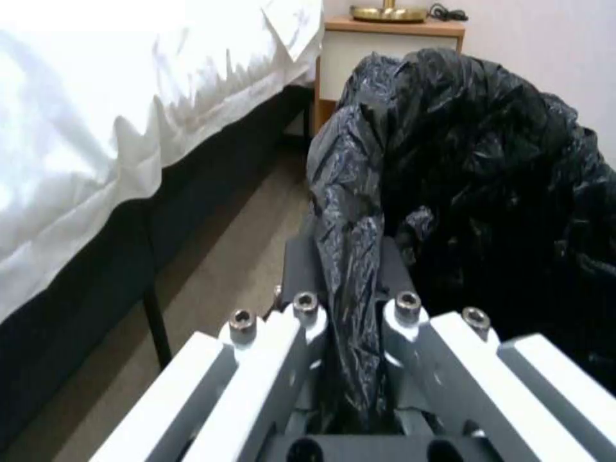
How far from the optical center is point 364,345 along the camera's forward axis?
0.088 metres

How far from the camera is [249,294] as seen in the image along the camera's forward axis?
2.585ft

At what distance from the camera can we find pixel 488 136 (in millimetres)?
161

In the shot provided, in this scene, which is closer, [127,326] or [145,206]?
[145,206]

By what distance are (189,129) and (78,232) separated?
20.5 centimetres

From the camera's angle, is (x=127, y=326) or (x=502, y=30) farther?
(x=502, y=30)

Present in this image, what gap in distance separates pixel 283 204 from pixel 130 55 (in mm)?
766

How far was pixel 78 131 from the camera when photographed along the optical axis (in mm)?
294

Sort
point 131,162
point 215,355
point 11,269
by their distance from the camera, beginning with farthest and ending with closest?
point 131,162, point 11,269, point 215,355

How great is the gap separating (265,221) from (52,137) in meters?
0.759

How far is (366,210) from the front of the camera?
0.352ft

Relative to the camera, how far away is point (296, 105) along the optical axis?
111.7 centimetres

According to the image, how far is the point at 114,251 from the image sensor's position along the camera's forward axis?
0.421m

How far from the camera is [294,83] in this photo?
100.2 centimetres

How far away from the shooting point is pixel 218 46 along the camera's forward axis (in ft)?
1.701

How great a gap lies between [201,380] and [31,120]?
291 mm

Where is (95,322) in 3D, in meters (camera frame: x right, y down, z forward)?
(-0.283, 0.093, 0.413)

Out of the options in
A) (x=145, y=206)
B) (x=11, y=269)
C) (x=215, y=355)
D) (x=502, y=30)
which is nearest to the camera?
(x=215, y=355)

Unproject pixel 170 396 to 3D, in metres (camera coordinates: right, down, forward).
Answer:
(-0.030, 0.027, 0.068)

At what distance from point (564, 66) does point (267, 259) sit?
3.660ft

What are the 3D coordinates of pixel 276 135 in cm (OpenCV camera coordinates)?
(-9.7, -22.1, 96.9)

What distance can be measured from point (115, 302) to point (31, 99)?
251mm

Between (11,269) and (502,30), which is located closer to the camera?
(11,269)
